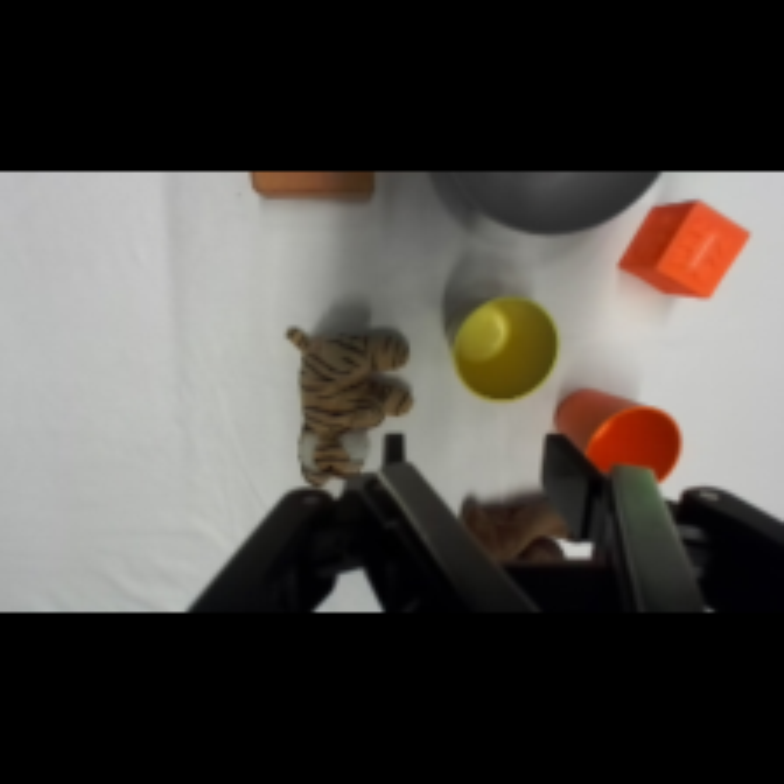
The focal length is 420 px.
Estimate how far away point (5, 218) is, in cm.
34.0
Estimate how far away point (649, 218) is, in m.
0.371
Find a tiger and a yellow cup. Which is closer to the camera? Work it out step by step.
Tiger: pixel (341, 386), depth ≈ 33.8 cm
Yellow cup: pixel (505, 348), depth ≈ 39.2 cm
Depths: 33.8 < 39.2
Closer to the camera: tiger
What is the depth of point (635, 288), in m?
0.394
